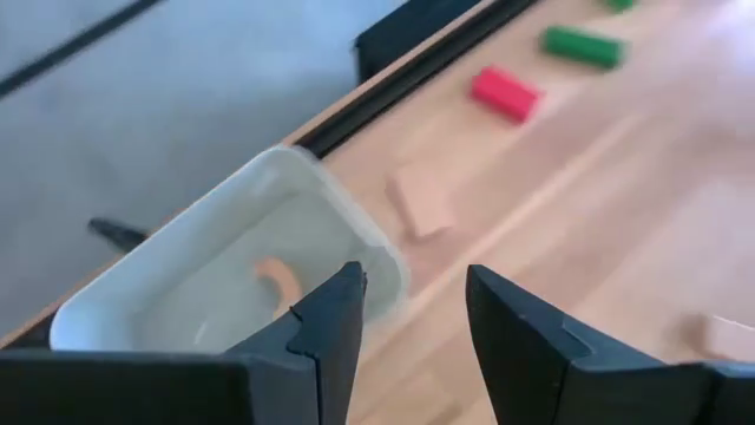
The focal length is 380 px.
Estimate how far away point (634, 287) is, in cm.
32.5
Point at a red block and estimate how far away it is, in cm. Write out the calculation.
Pixel: (499, 90)
Endpoints: (475, 77), (532, 109)
Size in pixels = sqrt((532 - 475)^2 + (109 - 77)^2) = 65 px
True size ≈ 6.1 cm
Distance from the camera = focal length * true size / size in pixels = 380 * 6.1 / 65 = 35.7 cm
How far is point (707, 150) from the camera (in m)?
0.36
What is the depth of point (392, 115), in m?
0.37
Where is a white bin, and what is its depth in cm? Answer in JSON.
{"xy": [179, 300], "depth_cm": 31.5}
